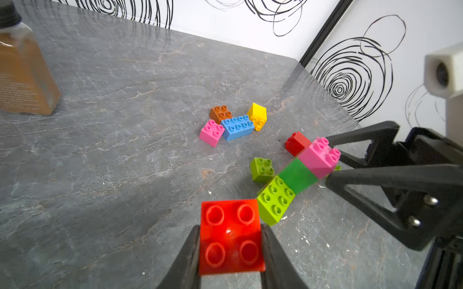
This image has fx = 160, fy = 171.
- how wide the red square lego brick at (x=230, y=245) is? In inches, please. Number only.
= 1.2
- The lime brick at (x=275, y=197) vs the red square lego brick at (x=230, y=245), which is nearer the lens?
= red square lego brick
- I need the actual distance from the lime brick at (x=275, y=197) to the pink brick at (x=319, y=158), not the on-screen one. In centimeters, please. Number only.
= 6.3
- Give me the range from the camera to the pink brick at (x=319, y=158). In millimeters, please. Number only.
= 168
